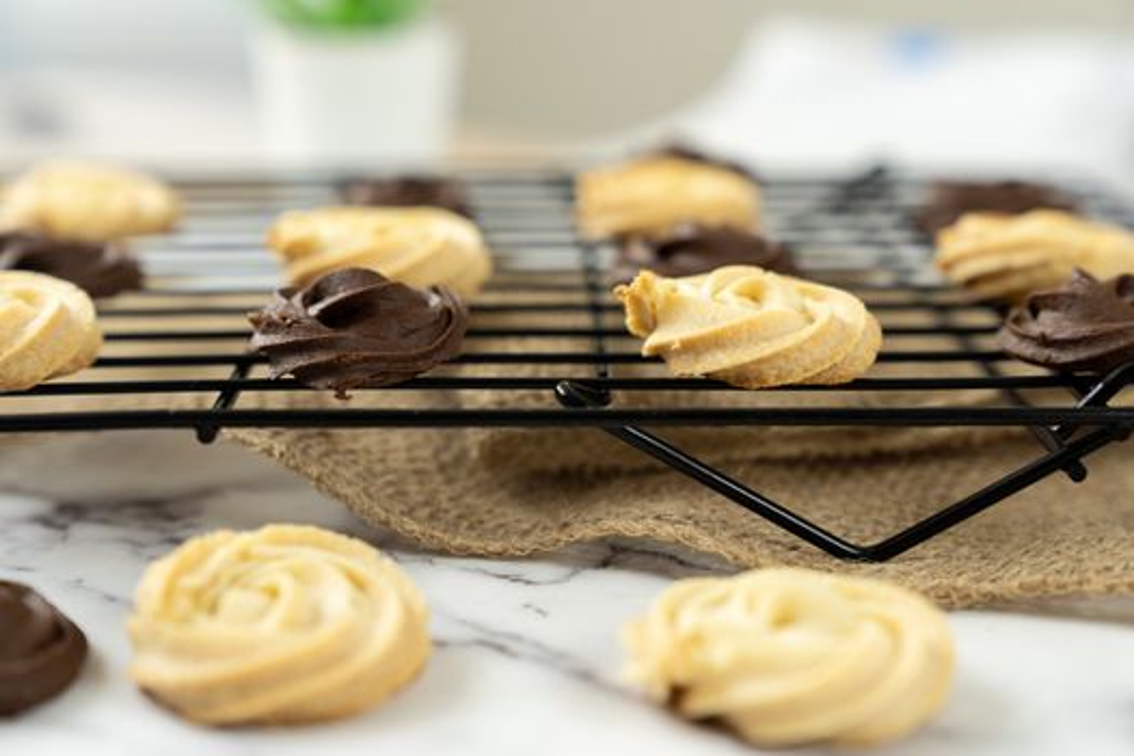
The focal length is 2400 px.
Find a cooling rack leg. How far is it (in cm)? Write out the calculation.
Pixel: (819, 532)
Edges: (556, 394), (1126, 437)
Size in the image = sqrt((1126 - 556)^2 + (437 - 394)^2) = 572 px
Physical size: about 11.4 cm
Distance = focal length * physical size / size in the image = 2400 * 11.4 / 572 = 47.8 cm
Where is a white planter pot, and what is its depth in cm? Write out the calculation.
Pixel: (357, 93)
Edges: (255, 93), (456, 93)
Size in the image = 456 - 255 = 201 px
Physical size: about 7.6 cm
Distance = focal length * physical size / size in the image = 2400 * 7.6 / 201 = 90.7 cm
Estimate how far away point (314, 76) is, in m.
0.905
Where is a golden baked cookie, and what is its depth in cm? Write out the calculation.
Pixel: (793, 655)
Edges: (625, 638), (949, 668)
Size in the image = sqrt((949 - 625)^2 + (668 - 638)^2) = 325 px
Physical size: about 5.8 cm
Distance = focal length * physical size / size in the image = 2400 * 5.8 / 325 = 42.8 cm
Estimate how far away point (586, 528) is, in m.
0.489
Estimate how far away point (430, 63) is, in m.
0.928
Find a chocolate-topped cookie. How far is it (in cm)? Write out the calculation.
Pixel: (359, 331)
Edges: (253, 335), (467, 325)
Size in the image = sqrt((467 - 253)^2 + (335 - 325)^2) = 214 px
Physical size: about 4.5 cm
Distance = focal length * physical size / size in the image = 2400 * 4.5 / 214 = 50.5 cm
